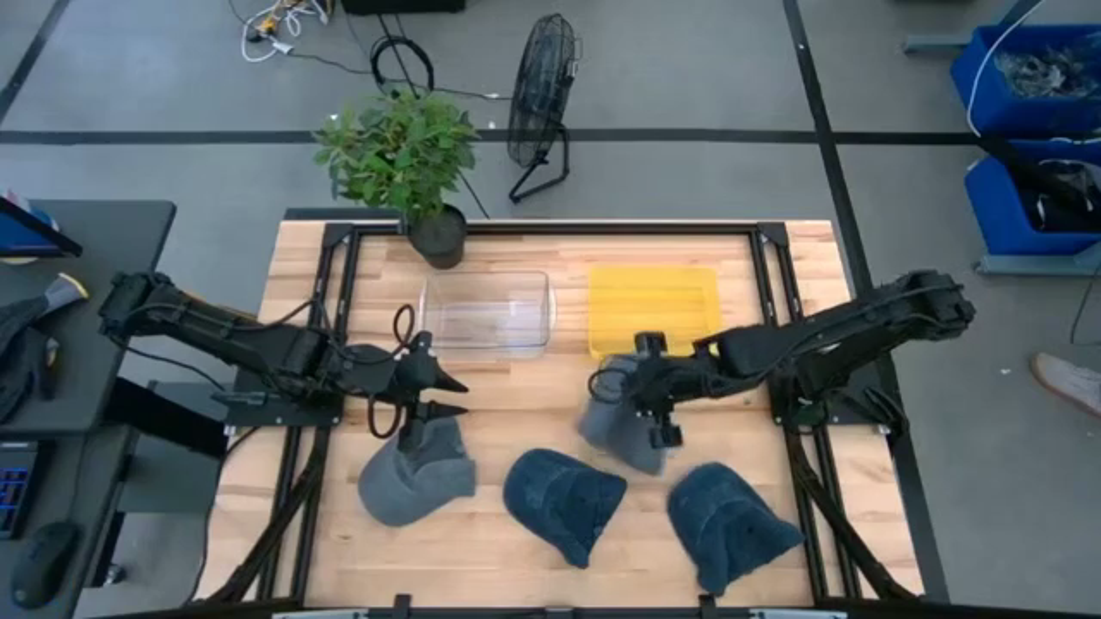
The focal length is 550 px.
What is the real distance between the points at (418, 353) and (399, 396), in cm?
6.9
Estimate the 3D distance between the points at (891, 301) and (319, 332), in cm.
73.3
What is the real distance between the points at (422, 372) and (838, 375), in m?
0.65
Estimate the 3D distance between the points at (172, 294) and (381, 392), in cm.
29.3
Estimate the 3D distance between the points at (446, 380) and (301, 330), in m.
0.22
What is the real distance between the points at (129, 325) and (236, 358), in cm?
15.3
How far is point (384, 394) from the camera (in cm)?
78.0
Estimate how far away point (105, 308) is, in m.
0.73
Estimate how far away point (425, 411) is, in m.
0.79
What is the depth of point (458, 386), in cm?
85.8
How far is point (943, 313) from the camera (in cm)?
67.2
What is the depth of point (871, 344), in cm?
79.0
